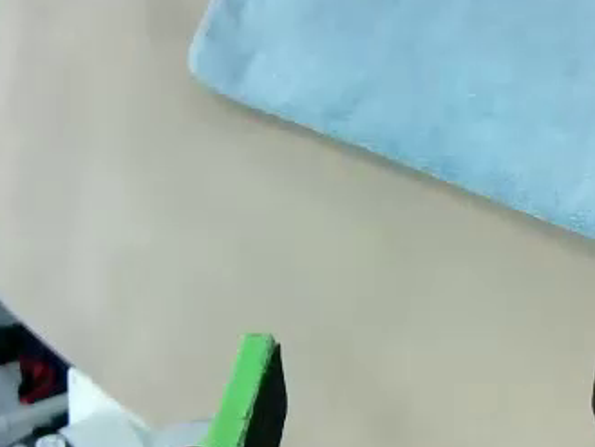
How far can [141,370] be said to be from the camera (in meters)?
0.560

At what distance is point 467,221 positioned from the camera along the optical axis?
36.0cm

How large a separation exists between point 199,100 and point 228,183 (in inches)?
2.73

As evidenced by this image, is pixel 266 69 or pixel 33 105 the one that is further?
pixel 33 105

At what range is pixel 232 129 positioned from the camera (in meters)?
0.466

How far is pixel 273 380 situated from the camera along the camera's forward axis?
133 mm

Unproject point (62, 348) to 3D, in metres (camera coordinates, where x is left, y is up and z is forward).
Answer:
(0.246, -0.128, 0.643)

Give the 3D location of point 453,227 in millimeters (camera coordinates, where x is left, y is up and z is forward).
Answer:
(-88, -2, 366)

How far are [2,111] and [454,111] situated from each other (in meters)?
0.549

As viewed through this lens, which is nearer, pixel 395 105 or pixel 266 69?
pixel 395 105

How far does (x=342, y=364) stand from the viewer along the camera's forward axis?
0.423 metres

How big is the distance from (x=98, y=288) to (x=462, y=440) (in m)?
0.363

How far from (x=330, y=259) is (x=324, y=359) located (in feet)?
0.223

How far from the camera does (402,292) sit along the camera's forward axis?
39.0cm

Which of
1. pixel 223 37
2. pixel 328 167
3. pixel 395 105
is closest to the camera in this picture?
pixel 395 105

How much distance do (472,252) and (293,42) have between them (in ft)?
0.601

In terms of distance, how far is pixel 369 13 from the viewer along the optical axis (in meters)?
0.388

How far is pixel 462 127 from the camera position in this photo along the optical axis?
356 mm

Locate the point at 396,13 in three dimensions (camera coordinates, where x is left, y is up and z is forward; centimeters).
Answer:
(-5.7, 12.6, 37.6)

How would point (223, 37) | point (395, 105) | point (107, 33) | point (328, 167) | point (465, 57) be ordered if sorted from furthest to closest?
point (107, 33), point (223, 37), point (328, 167), point (395, 105), point (465, 57)

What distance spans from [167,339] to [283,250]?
0.502ft

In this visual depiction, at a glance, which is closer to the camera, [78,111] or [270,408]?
[270,408]

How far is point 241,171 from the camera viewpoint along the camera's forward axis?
0.464 m
